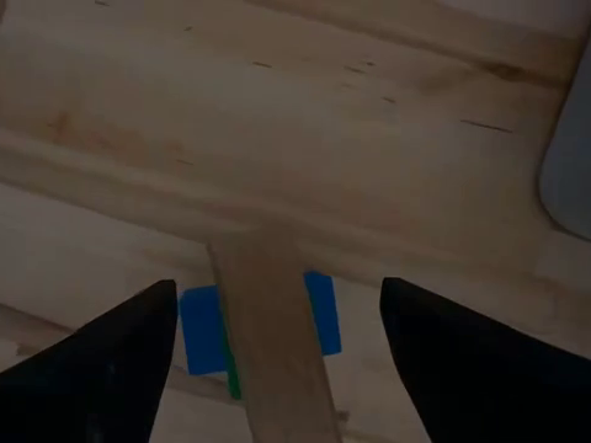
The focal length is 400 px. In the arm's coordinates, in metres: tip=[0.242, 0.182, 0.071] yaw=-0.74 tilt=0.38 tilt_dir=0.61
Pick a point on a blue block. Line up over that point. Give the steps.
Blue block: pixel (200, 302)
Going straight down, the gripper lands at: (253, 271)
Offset right in the image ≈ -0.025 m
Offset up in the image ≈ -0.010 m
Image right, in the arm's axes = (cos(yaw), sin(yaw)) = (cos(-0.74), sin(-0.74)) = (0.738, -0.674)
Image up, in the arm's axes = (-sin(yaw), cos(yaw)) = (0.674, 0.738)
Move = offset right × image right + offset up × image up = -0.025 × (0.738, -0.674) + (-0.010) × (0.674, 0.738) = (-0.025, 0.009) m
Goal = tip + move = (0.242, 0.182) + (-0.025, 0.009) = (0.217, 0.191) m
Length of the move = √((-0.025)² + 0.009²) = 0.027 m
Lined up before the move (within 0.02 m)? 0.027 ≥ 0.02, so no
